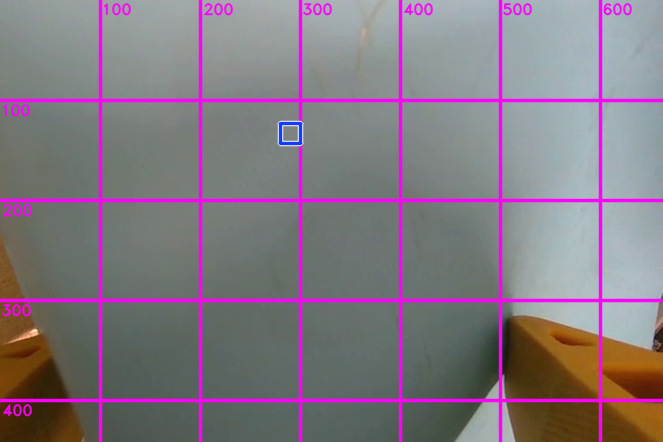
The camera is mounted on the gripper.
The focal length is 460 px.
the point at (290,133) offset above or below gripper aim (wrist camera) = Up by 1.8 in
